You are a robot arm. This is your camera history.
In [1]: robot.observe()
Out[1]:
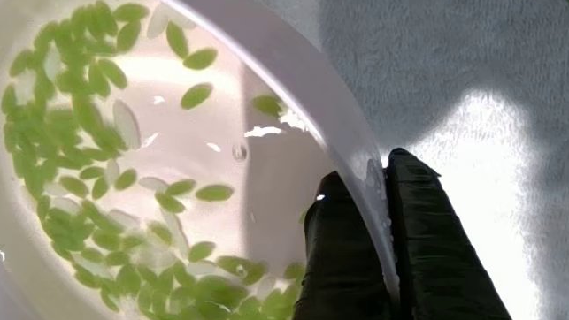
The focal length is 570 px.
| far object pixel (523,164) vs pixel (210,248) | pixel (523,164) |
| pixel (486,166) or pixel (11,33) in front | pixel (11,33) |
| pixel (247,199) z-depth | 6.0 inches |
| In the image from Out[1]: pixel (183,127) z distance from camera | 5.9 inches |
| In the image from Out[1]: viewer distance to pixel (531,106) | 7.7 inches |
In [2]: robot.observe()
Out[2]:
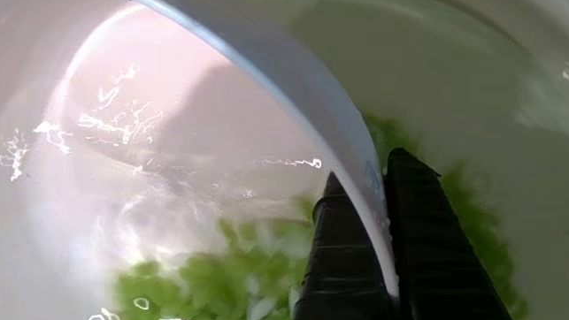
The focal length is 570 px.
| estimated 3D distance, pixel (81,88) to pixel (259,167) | 2.1 inches |
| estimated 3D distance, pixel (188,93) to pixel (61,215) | 2.3 inches |
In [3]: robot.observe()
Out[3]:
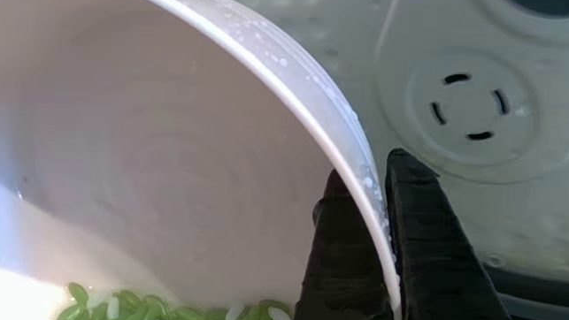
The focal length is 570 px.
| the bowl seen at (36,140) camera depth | 6.8 inches |
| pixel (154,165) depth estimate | 6.6 inches |
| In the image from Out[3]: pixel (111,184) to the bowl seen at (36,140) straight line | 0.9 inches |
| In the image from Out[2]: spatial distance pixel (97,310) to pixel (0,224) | 1.5 inches |
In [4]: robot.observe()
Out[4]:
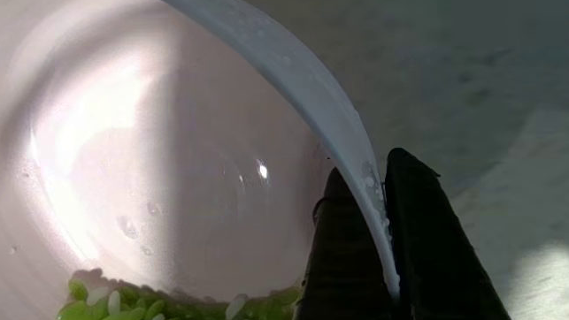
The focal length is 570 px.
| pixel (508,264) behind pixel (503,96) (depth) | 1.0 inches |
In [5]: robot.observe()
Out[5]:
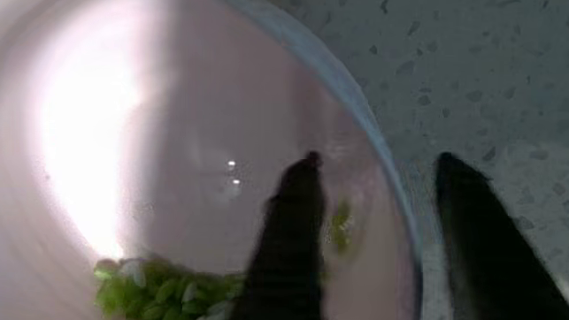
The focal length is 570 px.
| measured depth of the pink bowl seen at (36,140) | 6.4 inches |
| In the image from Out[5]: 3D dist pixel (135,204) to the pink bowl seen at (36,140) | 1.2 inches |
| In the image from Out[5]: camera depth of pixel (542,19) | 5.1 inches |
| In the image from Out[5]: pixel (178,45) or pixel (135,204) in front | pixel (178,45) |
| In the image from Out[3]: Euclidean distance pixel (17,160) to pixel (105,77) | 1.6 inches |
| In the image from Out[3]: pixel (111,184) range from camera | 6.9 inches |
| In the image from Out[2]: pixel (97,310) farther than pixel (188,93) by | 1.0 inches |
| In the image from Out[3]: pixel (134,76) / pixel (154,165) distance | 1.0 inches |
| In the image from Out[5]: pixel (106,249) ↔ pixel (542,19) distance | 5.5 inches |
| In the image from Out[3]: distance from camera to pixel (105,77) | 6.3 inches |
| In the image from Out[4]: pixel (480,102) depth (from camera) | 5.7 inches |
